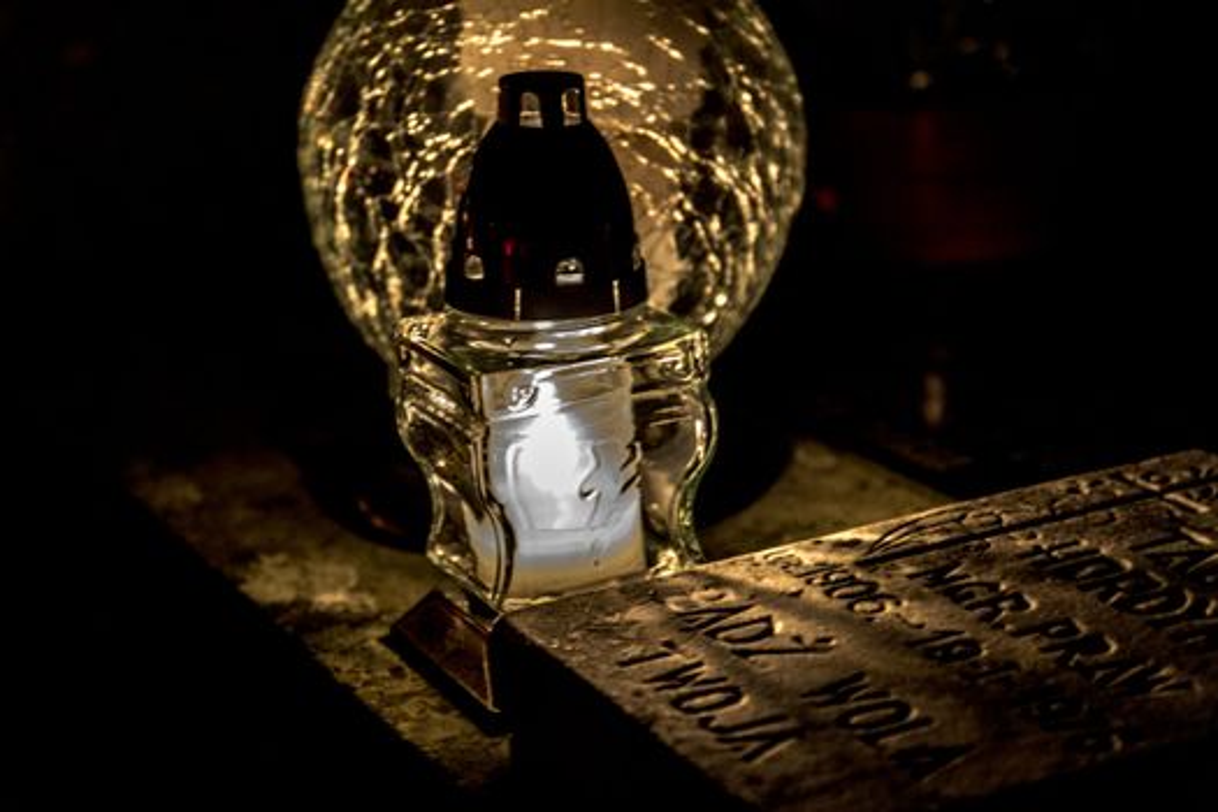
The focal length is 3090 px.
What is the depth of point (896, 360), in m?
1.842
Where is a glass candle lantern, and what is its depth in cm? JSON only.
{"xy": [551, 370], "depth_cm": 132.1}
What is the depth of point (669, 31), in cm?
145.3
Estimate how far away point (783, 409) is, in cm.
174.5
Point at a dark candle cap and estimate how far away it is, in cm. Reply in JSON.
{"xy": [544, 212], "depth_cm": 129.2}
